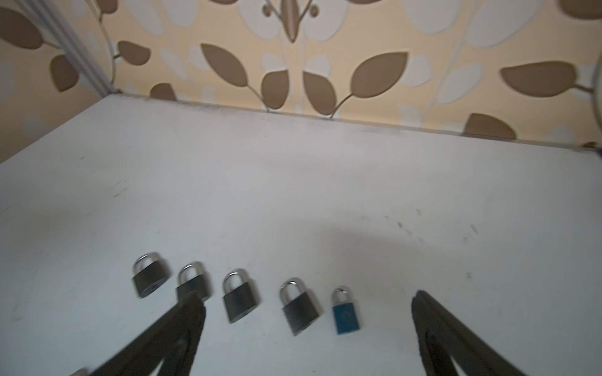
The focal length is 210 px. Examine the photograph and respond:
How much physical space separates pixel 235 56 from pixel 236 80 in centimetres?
5.1

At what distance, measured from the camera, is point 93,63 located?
0.58 metres

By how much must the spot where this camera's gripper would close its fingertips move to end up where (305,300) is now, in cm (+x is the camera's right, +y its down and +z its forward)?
(-0.2, 7.3, 14.3)

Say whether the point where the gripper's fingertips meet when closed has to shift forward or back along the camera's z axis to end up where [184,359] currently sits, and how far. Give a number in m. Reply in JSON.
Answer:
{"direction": "back", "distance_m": 0.017}

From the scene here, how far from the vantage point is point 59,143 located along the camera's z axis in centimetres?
46.5

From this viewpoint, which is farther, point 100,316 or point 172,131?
point 172,131

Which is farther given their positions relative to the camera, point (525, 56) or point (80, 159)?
point (80, 159)

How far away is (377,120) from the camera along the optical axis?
0.47 meters

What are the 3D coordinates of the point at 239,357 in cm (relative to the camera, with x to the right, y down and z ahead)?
(-7.1, 16.9, 21.7)

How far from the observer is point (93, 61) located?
0.58 meters

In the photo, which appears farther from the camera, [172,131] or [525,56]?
[172,131]

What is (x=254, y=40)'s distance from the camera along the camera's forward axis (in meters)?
0.42

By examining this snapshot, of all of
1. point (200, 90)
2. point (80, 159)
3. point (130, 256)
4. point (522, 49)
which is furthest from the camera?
point (200, 90)

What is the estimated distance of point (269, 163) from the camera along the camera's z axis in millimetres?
393

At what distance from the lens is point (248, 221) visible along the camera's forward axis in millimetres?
318

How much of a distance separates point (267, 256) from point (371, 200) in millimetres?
174

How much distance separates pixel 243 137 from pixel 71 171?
1.089 feet

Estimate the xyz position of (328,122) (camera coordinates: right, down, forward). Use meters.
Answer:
(0.044, -0.123, 0.460)

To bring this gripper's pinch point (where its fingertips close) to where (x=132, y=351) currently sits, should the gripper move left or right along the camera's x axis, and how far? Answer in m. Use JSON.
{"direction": "left", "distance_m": 0.051}

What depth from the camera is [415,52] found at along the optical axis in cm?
36.8

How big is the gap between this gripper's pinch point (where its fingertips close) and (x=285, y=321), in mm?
171

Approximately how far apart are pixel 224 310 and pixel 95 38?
2.321 feet

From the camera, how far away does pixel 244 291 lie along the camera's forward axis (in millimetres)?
246

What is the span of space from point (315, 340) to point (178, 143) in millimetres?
426

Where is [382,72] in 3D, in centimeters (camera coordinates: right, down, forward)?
(14.1, -19.8, 40.4)

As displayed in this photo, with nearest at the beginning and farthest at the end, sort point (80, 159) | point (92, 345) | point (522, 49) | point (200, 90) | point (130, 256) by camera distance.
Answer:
point (92, 345) → point (130, 256) → point (522, 49) → point (80, 159) → point (200, 90)

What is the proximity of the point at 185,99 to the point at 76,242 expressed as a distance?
1.329ft
